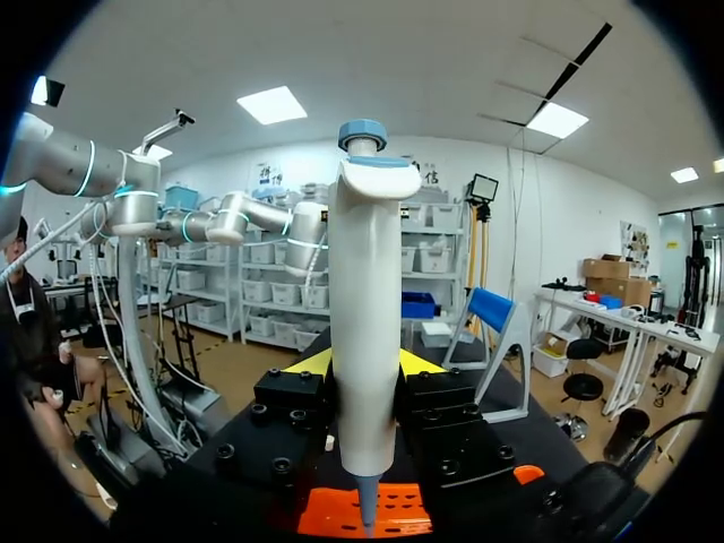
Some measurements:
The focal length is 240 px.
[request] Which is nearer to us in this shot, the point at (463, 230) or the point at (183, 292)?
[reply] point at (463, 230)
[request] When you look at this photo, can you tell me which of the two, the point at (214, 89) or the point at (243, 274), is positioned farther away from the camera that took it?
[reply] point at (243, 274)
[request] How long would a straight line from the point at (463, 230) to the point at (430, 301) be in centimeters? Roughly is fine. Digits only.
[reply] 78
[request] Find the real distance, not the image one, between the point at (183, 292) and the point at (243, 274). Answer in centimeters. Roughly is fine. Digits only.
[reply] 100
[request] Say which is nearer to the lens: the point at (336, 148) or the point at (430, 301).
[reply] point at (430, 301)
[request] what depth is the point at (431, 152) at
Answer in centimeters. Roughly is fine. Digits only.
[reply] 263
